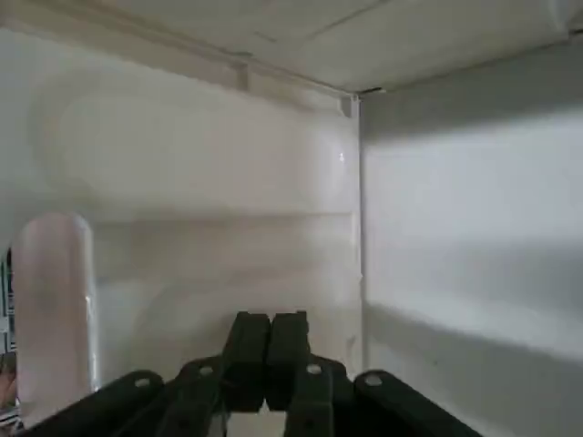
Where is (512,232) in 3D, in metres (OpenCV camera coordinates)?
(0.113, 0.005, 0.182)

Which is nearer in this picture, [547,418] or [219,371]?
[219,371]

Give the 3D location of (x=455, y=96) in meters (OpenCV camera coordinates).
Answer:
(0.091, -0.072, 0.198)

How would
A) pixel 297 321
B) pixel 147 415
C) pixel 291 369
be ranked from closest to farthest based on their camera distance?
pixel 147 415 → pixel 291 369 → pixel 297 321

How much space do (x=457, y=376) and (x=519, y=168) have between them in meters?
0.122

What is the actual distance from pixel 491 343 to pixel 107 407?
188mm

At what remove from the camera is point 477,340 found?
0.643ft

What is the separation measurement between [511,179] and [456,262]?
0.053 meters

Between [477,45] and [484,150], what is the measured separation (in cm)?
5.3

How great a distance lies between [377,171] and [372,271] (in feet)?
0.222

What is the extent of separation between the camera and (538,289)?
17.5 cm

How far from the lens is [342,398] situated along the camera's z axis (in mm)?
91

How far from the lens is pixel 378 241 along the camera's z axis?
23.5 cm

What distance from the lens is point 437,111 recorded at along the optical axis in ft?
0.671

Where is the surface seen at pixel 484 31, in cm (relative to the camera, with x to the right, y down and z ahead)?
(8.3, -8.4, 15.3)

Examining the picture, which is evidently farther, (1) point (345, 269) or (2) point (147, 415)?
(1) point (345, 269)

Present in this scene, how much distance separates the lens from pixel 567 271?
0.167 meters

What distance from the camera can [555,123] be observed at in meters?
0.166

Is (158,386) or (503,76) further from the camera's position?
(503,76)

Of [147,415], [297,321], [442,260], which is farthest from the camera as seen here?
[442,260]

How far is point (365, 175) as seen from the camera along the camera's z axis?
0.786 feet

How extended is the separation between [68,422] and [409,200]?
196 millimetres

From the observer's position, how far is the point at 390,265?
9.08 inches
